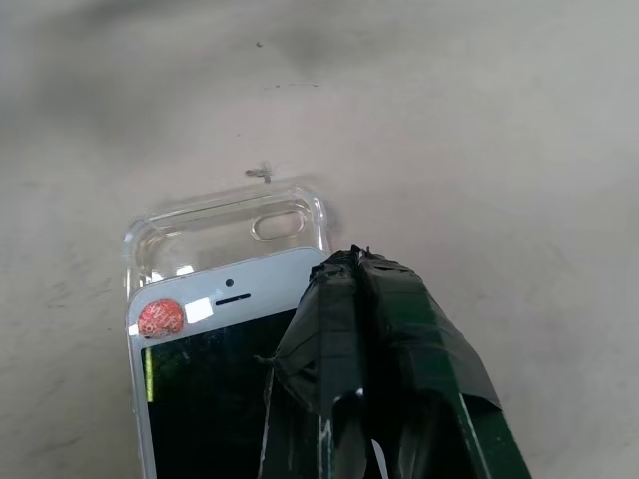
Question: How far back from the lens is the point at <134, 110>?
Answer: ~13.6 cm.

Question: How far does the case at <227, 229> lie from the point of view of this shot?
Answer: ~12.5 cm.

Question: camera to the small red sticker at <159, 319> distance pls
Answer: ~10.1 cm.

Question: Quick one: depth of the point at <444, 182>?
Answer: ~13.2 cm.

Question: Is the point at <576, 416> further away from the camera than the point at <203, 93>?
Answer: Nope.

Question: Does the camera see the point at <155, 318> from a shorter distance than the point at <270, 224>?
Answer: Yep.

Question: In this picture, how far from the camera is the point at <357, 49>?
Answer: ~14.7 cm.

